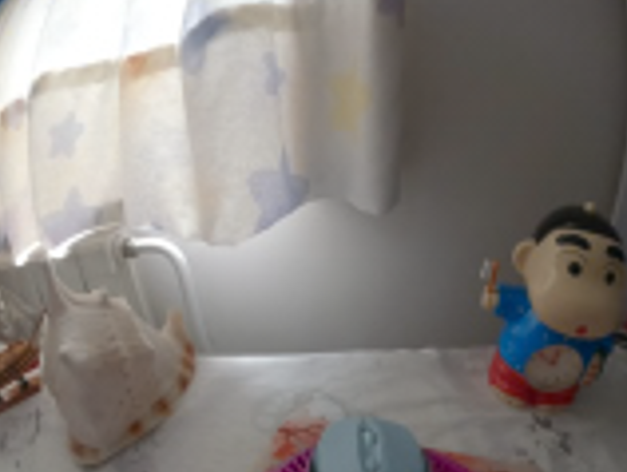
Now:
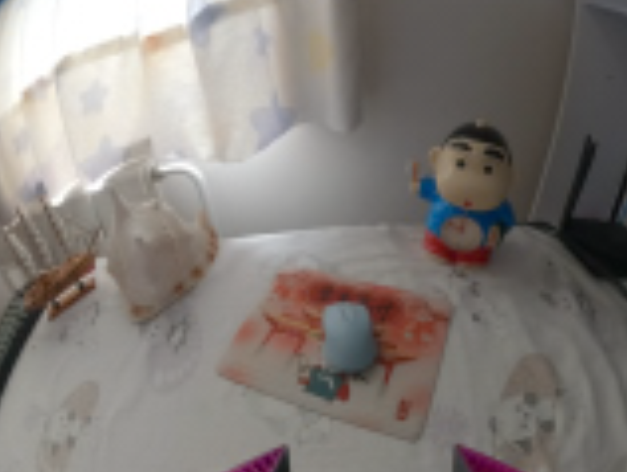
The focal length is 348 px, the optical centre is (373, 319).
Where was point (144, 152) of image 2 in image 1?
[117, 218]
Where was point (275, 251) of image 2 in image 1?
[277, 386]
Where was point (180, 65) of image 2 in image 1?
[165, 101]
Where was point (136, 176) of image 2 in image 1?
[103, 249]
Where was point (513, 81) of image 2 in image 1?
[574, 155]
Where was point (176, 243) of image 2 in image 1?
[129, 364]
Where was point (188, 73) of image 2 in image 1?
[173, 112]
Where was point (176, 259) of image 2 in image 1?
[129, 387]
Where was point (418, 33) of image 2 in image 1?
[471, 86]
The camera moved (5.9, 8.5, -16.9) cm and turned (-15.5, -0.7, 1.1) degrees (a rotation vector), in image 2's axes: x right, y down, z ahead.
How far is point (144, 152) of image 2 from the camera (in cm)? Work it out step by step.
Match in image 1: (117, 218)
Lens distortion: too large to triangulate
Estimated depth ≈ 58.7 cm
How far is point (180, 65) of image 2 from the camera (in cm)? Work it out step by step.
Match in image 1: (165, 101)
Lens distortion: too large to triangulate
Estimated depth ≈ 41.2 cm
